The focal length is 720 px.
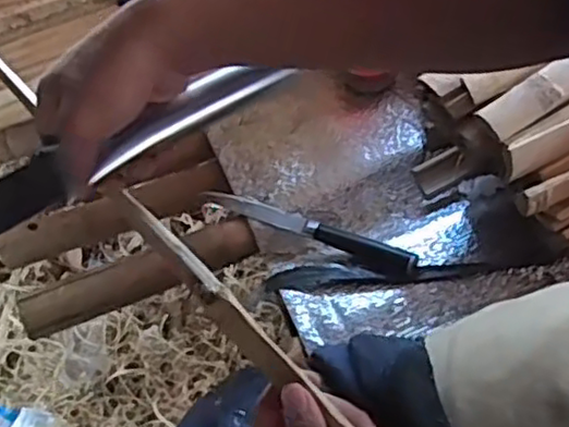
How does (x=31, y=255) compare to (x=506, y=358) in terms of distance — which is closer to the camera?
(x=506, y=358)

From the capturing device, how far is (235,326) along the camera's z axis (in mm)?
443

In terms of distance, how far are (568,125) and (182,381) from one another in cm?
77.4

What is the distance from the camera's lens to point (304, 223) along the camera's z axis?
691 millimetres

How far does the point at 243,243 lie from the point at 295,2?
350mm

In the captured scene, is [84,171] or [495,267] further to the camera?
[495,267]

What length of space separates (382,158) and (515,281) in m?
0.179

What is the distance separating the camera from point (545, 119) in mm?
566

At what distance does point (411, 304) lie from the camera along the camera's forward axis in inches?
24.91

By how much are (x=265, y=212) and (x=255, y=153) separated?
2.88 inches

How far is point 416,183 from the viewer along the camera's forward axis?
0.695 m

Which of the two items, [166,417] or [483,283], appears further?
[166,417]

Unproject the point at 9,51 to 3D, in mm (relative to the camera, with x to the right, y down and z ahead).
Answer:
(-278, -164, 726)

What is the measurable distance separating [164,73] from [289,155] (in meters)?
0.327

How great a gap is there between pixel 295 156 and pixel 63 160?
0.313 meters

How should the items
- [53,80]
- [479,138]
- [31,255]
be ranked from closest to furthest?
1. [53,80]
2. [479,138]
3. [31,255]

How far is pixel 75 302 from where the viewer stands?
0.687 m

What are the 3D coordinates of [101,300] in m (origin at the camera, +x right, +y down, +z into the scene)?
(-0.174, 0.082, 0.695)

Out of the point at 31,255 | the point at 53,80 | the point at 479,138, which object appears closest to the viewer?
the point at 53,80

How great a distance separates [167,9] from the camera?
397mm

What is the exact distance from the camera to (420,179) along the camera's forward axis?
0.697 meters

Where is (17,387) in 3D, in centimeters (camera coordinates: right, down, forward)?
(-42.1, 27.4, 115.8)

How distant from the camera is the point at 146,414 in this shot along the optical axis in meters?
1.095
